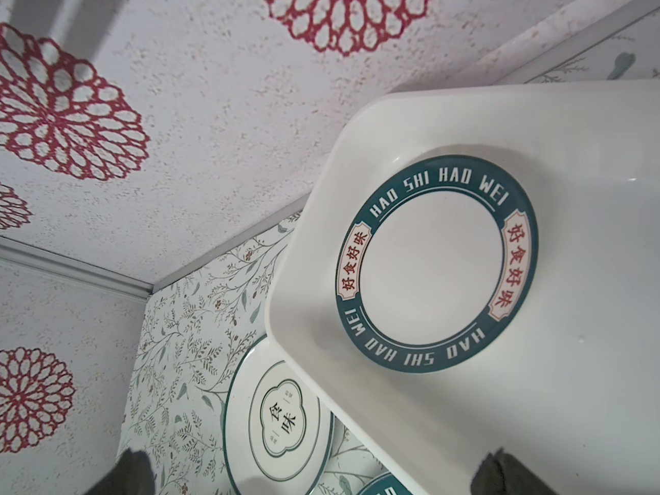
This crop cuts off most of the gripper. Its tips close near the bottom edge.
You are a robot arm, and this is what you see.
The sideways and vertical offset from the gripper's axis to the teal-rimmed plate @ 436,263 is 101 millimeters to the right and 40 millimeters down.
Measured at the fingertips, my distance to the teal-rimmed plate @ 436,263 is 251 millimeters.
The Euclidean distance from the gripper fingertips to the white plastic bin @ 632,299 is 233 millimeters.
